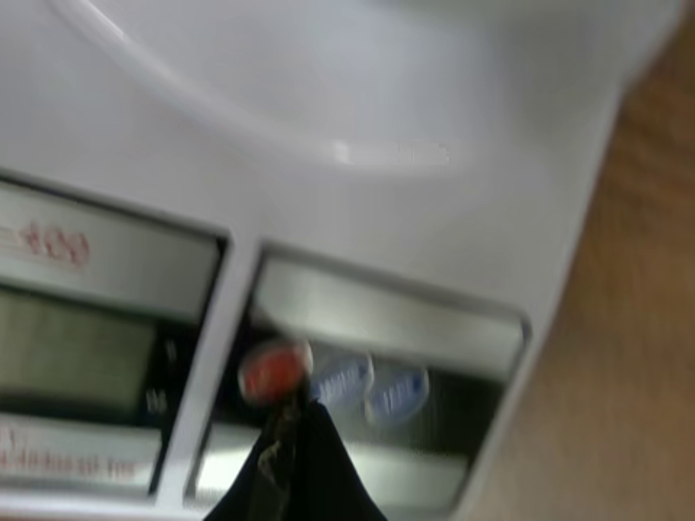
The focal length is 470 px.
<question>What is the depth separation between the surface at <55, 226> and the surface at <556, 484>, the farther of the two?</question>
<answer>3.2 in</answer>
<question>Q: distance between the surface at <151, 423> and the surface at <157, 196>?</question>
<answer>1.7 in</answer>
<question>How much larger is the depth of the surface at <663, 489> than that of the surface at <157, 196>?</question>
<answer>3.7 in</answer>
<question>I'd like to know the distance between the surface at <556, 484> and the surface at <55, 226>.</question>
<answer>6.3 in</answer>
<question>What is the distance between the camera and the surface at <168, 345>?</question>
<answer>3.4 in</answer>
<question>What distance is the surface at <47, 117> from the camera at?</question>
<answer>2.9 in</answer>
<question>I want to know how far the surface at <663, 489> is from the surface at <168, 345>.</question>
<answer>7.2 in</answer>
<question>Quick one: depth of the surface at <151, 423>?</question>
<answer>3.5 in</answer>
